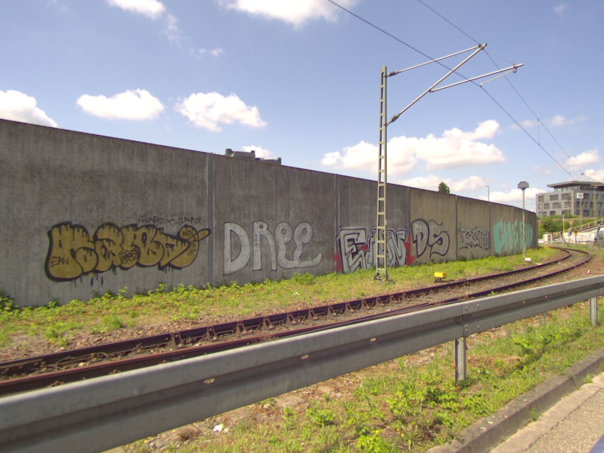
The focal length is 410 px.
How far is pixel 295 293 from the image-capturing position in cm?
1147

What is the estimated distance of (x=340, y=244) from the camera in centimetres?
1677

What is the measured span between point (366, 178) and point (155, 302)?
36.7ft

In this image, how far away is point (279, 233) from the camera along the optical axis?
47.4 ft

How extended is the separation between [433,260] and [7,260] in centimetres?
1966

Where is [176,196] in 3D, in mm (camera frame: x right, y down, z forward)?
(-3610, -843, 11680)

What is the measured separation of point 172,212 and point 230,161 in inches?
102

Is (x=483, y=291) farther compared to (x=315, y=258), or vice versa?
(x=315, y=258)

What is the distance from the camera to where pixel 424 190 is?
22.1 meters

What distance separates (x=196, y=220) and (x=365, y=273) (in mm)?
7618

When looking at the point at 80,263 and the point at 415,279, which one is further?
the point at 415,279

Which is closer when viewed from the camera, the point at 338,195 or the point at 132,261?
the point at 132,261

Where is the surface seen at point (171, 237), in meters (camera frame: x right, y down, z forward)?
(-3.72, 0.29, 11.53)

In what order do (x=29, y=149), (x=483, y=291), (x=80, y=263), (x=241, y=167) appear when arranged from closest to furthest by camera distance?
(x=29, y=149) → (x=80, y=263) → (x=483, y=291) → (x=241, y=167)

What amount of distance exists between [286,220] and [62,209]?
23.8ft

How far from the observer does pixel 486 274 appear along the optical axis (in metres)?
17.8

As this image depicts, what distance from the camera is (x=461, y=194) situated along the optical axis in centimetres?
2518

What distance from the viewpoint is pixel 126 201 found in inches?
420

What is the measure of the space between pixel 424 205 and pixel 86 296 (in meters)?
17.3

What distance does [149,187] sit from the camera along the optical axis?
11090 mm

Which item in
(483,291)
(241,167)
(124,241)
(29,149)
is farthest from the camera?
(241,167)

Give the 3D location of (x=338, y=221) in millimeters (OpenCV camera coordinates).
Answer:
(1506, -216, 16701)

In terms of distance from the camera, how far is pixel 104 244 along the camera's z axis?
1021cm
